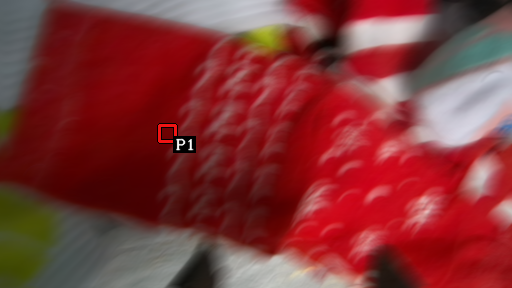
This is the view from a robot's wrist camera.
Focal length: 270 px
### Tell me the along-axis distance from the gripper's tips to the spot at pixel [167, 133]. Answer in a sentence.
Measured along the approach axis, the fingertips are short of the spot at pixel [167, 133] by 0.035 meters.

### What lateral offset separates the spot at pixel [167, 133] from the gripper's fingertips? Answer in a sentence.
With respect to the gripper tips, the lateral displacement of the spot at pixel [167, 133] is 0.054 meters to the left.

